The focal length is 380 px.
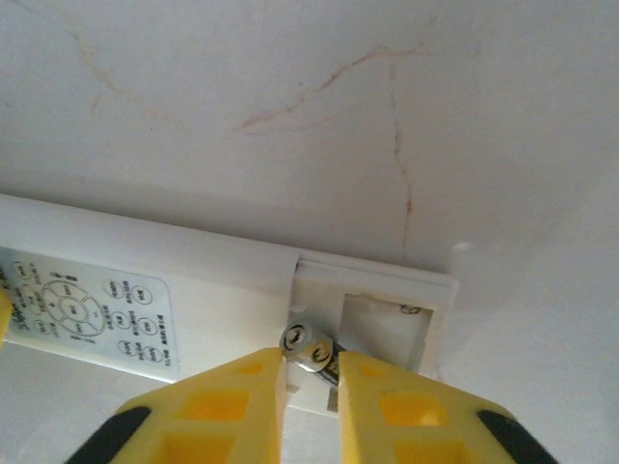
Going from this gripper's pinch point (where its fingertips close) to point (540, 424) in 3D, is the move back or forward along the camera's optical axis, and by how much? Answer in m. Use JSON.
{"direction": "forward", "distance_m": 0.019}

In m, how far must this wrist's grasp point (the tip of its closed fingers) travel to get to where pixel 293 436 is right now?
0.066

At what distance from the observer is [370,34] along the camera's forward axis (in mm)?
75

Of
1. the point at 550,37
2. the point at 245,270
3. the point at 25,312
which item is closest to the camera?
the point at 550,37

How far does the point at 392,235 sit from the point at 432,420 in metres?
0.042

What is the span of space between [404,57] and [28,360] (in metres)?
0.185

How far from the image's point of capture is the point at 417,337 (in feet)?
0.306

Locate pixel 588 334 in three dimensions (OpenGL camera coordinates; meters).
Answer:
(0.071, -0.026, -0.095)

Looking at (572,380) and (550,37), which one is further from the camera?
(572,380)

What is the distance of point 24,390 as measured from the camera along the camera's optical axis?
0.172 m

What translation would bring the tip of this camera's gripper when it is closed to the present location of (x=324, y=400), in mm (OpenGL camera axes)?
(3, -13, -10)

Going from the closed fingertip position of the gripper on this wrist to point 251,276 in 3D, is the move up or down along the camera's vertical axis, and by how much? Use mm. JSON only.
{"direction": "up", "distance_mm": 23}

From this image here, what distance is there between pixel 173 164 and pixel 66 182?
37mm

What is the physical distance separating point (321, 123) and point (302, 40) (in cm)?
1.7

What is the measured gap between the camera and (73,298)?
10.6 centimetres

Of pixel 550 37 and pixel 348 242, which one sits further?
pixel 348 242

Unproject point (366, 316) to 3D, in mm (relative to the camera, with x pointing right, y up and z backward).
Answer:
(14, -21, -93)

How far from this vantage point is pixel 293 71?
0.081 metres

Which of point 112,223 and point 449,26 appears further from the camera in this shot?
point 112,223

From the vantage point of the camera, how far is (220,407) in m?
0.072

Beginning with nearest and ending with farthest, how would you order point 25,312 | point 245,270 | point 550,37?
point 550,37 < point 245,270 < point 25,312

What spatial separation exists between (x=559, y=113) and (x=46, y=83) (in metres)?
0.119

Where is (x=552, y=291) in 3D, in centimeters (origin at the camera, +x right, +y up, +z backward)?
(6.0, -1.4, -9.2)

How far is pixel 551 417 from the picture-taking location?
110mm

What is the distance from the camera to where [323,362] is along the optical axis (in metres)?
0.091

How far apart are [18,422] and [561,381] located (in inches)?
9.35

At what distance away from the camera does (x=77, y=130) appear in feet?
0.330
